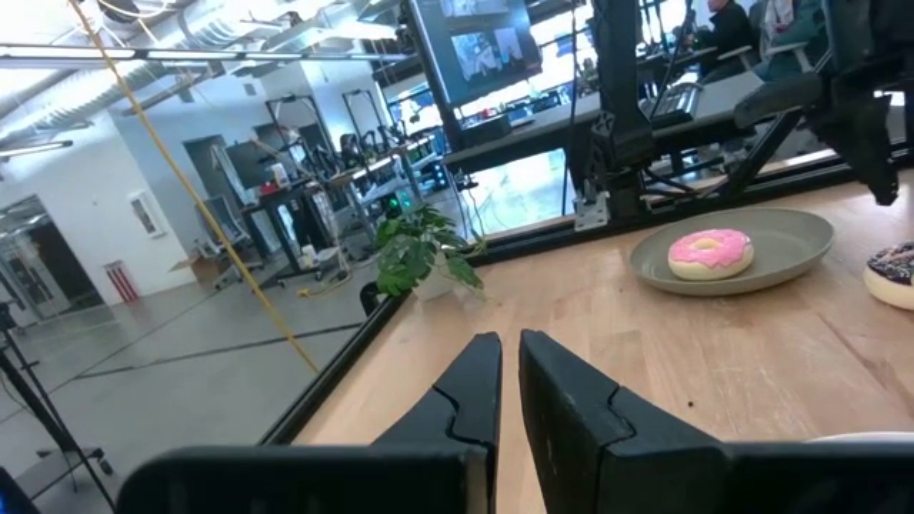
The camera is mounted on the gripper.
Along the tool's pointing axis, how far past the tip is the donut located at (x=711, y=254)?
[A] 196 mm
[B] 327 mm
[B] 327 mm
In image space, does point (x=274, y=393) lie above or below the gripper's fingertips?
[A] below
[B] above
[A] below
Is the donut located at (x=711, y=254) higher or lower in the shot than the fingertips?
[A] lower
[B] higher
[B] higher
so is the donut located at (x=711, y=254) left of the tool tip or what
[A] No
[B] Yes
[A] No
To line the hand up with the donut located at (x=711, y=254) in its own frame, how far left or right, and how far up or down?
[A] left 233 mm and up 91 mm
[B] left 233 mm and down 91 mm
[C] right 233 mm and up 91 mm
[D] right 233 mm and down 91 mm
[D] right 233 mm and down 91 mm
